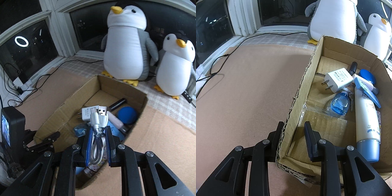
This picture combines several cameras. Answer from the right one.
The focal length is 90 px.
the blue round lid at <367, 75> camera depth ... 17 cm.
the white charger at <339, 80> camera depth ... 15 cm.
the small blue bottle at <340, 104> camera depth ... 14 cm.
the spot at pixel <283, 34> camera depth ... 34 cm.
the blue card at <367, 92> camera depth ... 12 cm.
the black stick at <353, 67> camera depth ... 18 cm.
